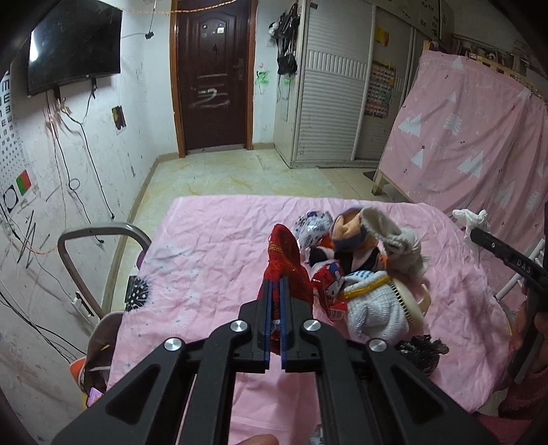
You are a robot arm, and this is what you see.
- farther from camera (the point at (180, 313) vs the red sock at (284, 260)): point at (180, 313)
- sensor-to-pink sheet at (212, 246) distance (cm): 27.3
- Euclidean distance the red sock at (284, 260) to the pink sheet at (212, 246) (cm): 16.9
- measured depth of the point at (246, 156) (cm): 230.1
